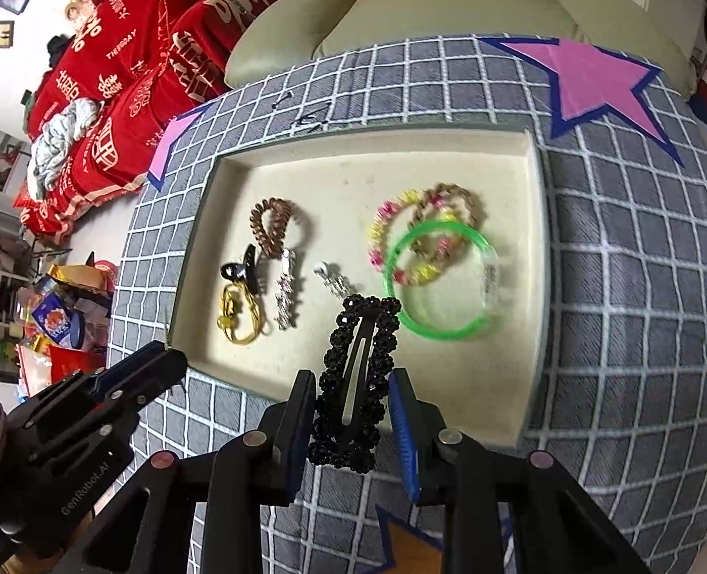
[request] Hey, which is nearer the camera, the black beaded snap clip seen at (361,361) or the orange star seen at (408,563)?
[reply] black beaded snap clip
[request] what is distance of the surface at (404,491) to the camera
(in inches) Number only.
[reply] 7.2
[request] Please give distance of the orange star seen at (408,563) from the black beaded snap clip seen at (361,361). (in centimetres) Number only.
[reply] 18.8
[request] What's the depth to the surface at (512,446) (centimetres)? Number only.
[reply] 14.5
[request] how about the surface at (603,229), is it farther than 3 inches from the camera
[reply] yep
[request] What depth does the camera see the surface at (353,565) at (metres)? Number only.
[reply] 0.177
